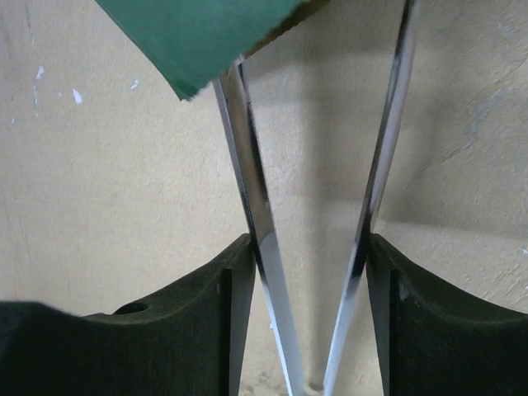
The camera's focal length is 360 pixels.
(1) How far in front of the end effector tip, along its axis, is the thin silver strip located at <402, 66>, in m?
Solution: roughly 0.040 m
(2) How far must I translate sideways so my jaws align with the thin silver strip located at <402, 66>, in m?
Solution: 0.034 m right
